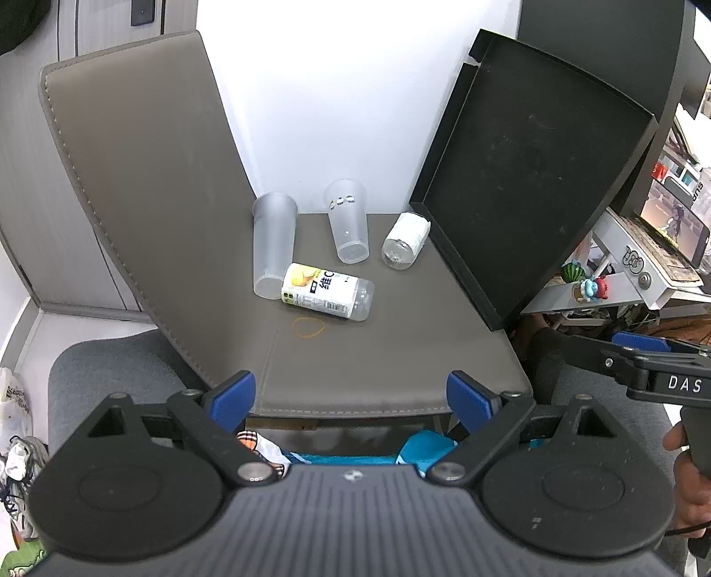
1. Estimate the camera's range to the frosted cup located at column 273, row 244. No need to be exact. Reply in plain English.
The camera depth at the frosted cup located at column 273, row 244 is 512 mm.
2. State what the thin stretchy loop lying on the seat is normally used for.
It is normally used to hold items together in a bundle.
3. Which has the lower depth value, the paper-wrapped bottle located at column 405, row 240 or the black tray located at column 533, row 178? Reply in plain English.
Between the paper-wrapped bottle located at column 405, row 240 and the black tray located at column 533, row 178, the one closer to the camera is the black tray.
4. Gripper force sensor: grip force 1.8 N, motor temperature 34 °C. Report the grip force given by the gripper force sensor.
1.8 N
5. what depth is the grey chair seat located at column 400, row 355 at
No need to be exact. Reply in plain English.
Measured from the camera, the grey chair seat located at column 400, row 355 is 470 mm away.
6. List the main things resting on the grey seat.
Two frosted cups, two bottles, a rubber band and a black tray
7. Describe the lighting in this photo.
The scene is brightly and fairly evenly lit, with a very bright white wall behind the seat.
